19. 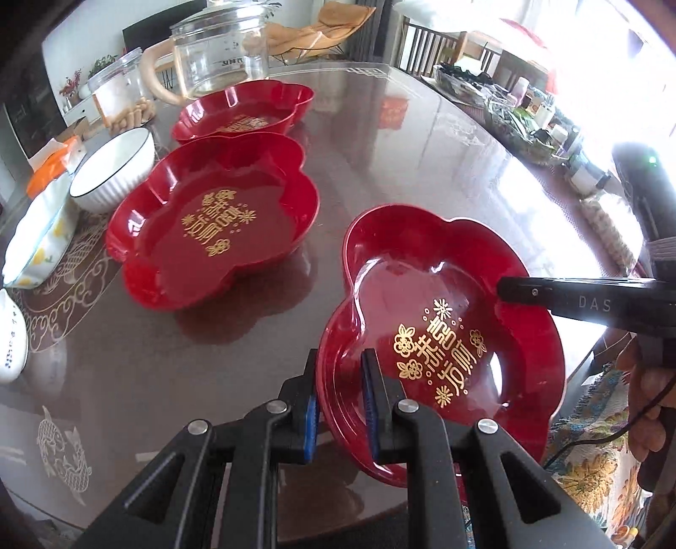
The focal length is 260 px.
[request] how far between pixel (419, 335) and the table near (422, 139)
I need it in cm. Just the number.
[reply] 27.3
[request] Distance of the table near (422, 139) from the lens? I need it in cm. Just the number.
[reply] 28.9
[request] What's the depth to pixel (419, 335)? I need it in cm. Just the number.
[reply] 14.5
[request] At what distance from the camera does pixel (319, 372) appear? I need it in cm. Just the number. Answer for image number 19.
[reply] 9.2
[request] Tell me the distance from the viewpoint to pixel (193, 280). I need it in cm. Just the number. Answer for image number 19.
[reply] 17.1
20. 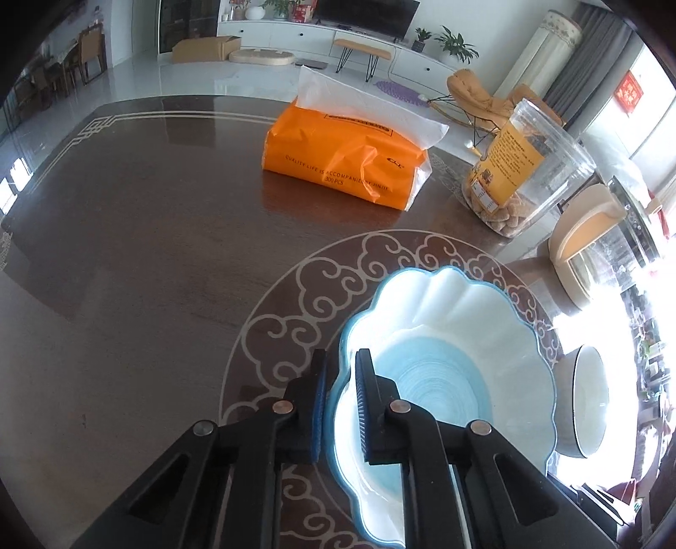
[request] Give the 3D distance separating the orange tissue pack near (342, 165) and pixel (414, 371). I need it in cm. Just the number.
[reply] 17.4
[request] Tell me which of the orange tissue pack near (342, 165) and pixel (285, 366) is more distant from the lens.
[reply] orange tissue pack near (342, 165)
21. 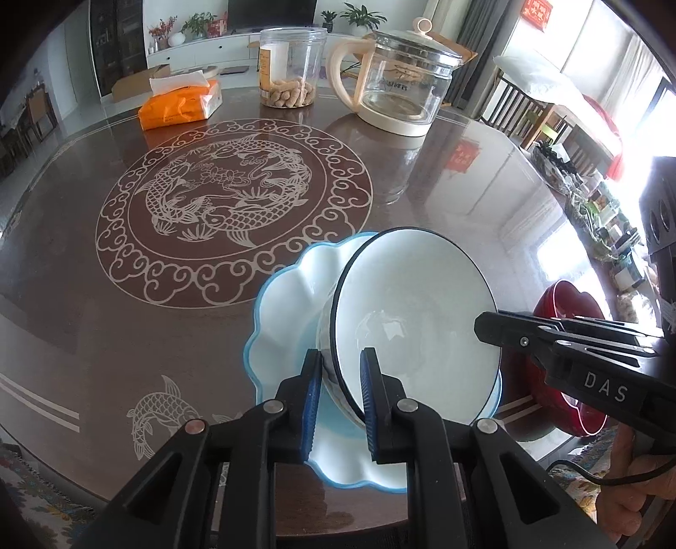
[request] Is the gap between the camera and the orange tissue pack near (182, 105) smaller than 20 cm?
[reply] No.
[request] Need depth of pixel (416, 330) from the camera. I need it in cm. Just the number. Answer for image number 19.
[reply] 14.6
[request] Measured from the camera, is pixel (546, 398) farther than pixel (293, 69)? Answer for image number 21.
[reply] No.
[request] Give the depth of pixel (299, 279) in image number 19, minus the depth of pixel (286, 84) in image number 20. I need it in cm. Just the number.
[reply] -118.9
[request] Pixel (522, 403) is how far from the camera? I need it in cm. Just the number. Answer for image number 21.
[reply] 20.5
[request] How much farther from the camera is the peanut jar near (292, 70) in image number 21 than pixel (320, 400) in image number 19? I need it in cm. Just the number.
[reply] 22.7
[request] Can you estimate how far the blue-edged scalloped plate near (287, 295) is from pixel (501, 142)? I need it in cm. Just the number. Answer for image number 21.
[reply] 67.5
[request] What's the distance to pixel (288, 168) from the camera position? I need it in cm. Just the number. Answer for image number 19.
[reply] 20.3
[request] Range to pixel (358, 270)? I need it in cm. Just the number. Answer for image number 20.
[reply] 20.1
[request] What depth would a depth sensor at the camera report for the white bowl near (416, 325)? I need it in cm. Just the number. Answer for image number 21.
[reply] 16.3
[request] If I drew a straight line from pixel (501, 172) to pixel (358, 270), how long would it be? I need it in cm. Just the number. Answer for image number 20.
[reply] 19.7
